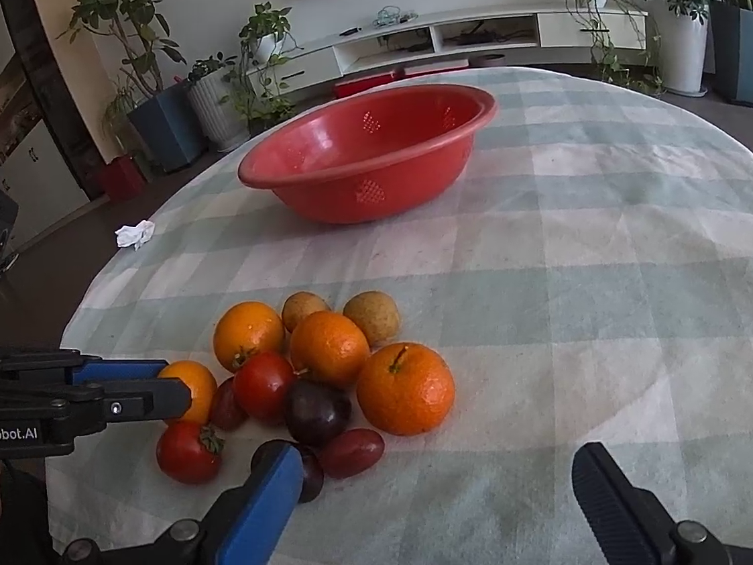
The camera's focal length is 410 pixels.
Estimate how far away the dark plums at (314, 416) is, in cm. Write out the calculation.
Physical size ≈ 2.7 cm
Endpoints: (305, 446), (325, 385)
Size in pixels = √((325 - 305)² + (446 - 385)²) = 64 px
Distance from the camera = focal length × physical size / size in pixels = 410 × 2.7 / 64 = 17.3 cm
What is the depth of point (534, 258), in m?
0.222
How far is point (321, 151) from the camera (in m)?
0.338
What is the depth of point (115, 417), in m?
0.133
